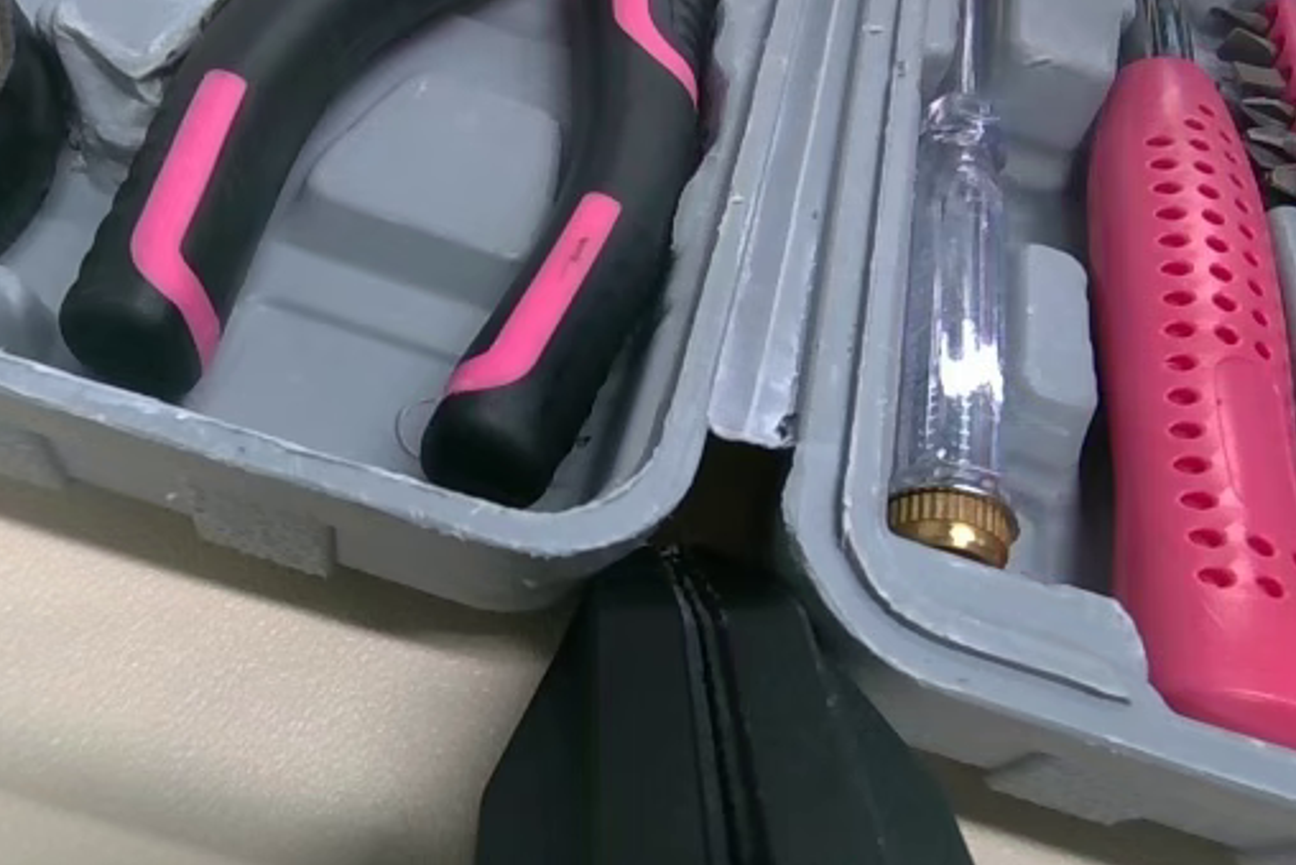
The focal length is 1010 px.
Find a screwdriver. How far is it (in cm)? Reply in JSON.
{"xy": [1220, 575], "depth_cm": 9.2}
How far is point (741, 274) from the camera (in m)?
0.091
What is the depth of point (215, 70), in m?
0.095
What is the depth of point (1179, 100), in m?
0.132
